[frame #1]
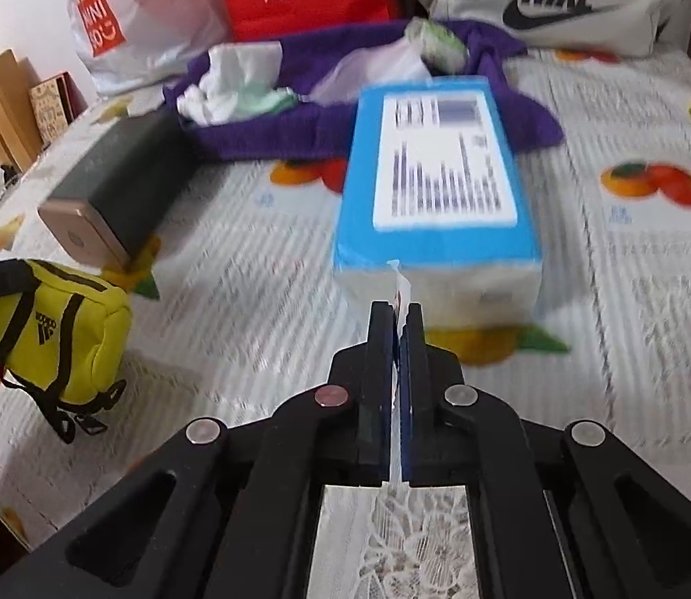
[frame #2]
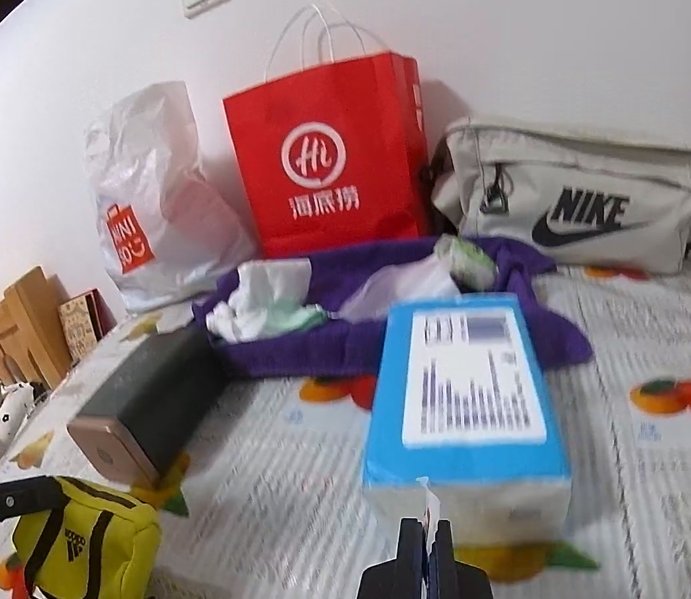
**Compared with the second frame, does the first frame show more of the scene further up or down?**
down

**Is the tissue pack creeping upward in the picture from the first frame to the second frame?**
no

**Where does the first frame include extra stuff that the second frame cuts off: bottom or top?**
bottom

